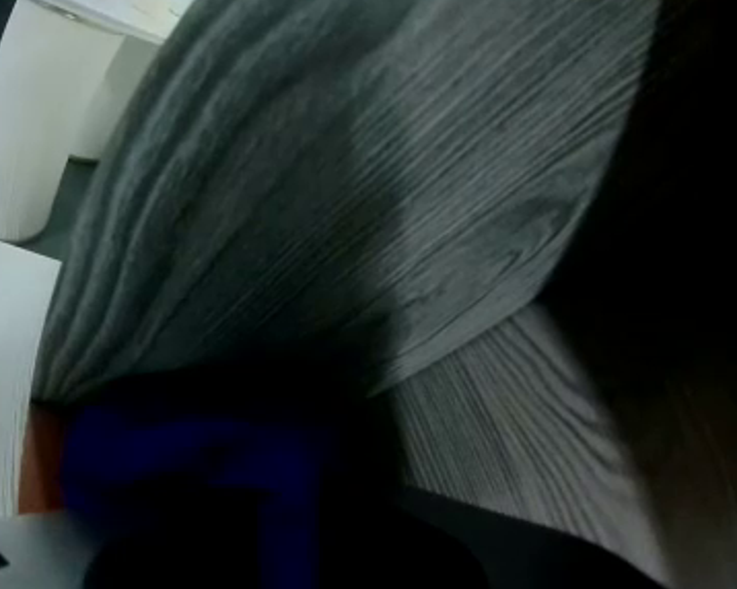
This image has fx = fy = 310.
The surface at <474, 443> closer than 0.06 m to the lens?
no
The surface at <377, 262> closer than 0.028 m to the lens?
no
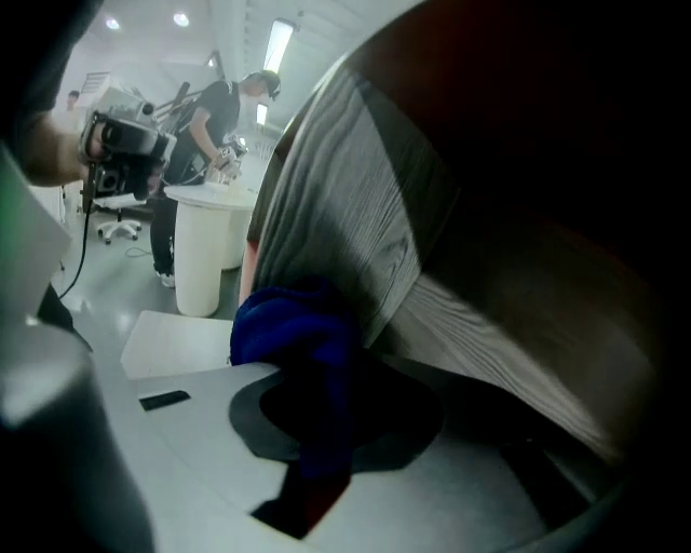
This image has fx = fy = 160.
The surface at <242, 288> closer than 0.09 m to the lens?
no
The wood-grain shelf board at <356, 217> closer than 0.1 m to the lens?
yes
